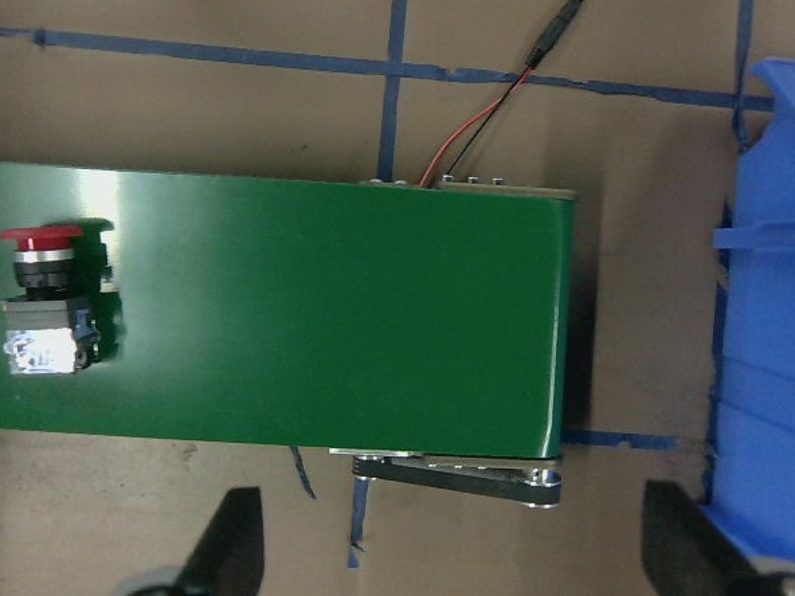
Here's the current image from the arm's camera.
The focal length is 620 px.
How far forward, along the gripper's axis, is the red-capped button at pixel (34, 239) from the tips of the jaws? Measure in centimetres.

17.8

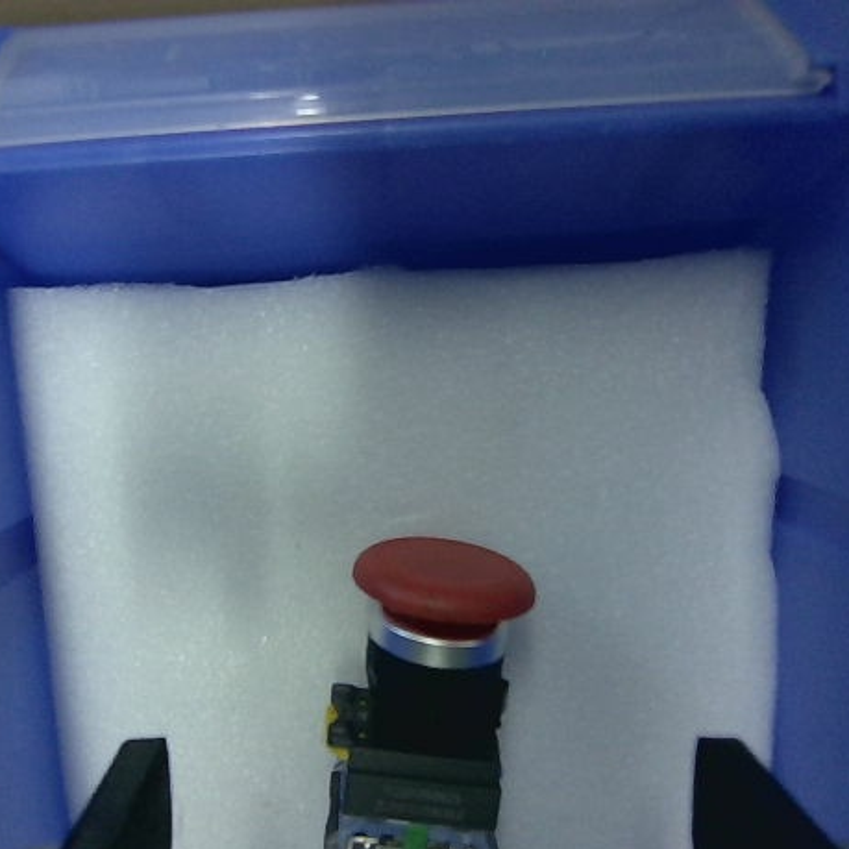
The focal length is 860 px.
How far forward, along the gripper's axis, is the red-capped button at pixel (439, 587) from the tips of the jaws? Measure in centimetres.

0.6

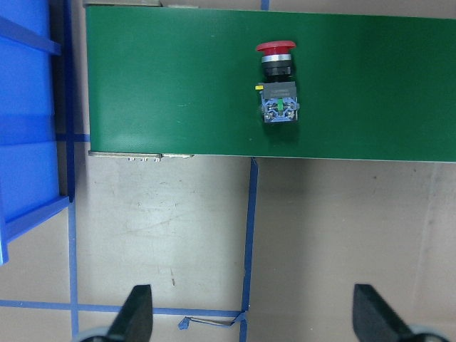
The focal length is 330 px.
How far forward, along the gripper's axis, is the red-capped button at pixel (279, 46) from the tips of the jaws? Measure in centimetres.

20.2

